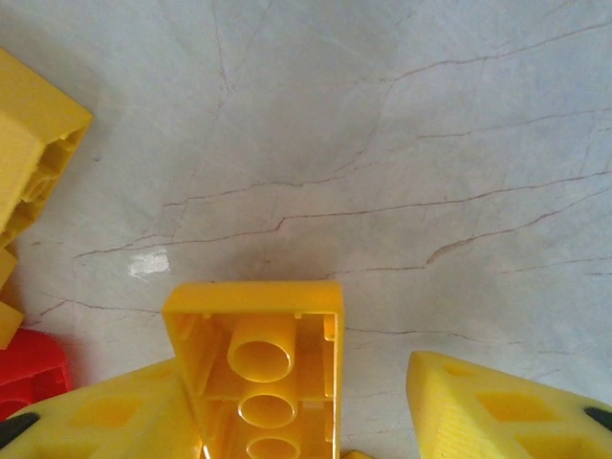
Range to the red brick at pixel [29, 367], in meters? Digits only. 0.092
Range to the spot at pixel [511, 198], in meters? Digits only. 0.076
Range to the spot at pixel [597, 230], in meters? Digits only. 0.080
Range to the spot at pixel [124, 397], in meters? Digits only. 0.070
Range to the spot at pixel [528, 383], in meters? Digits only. 0.071
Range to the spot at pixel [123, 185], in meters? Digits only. 0.078
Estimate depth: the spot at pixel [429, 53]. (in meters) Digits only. 0.063
